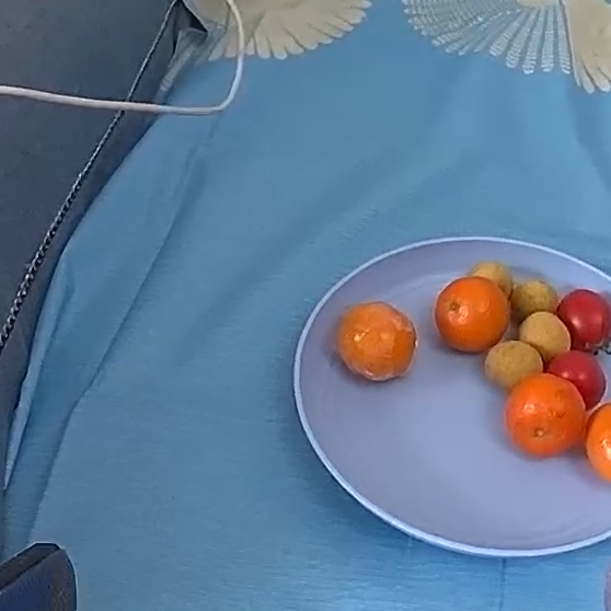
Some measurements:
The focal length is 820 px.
- Which word should go in the gap of 'in real life, the light blue plate at 419,447 is ___ than the orange fruit at 546,412', bigger or smaller?
- Bigger
- If a marble started at the orange fruit at 546,412 and rolled straight toward the left edge of the photo, would it cross the photo's centre line?
- Yes
- Which of the light blue plate at 419,447 or the orange fruit at 546,412 would need the larger backdrop to be photographed in full?
- The light blue plate
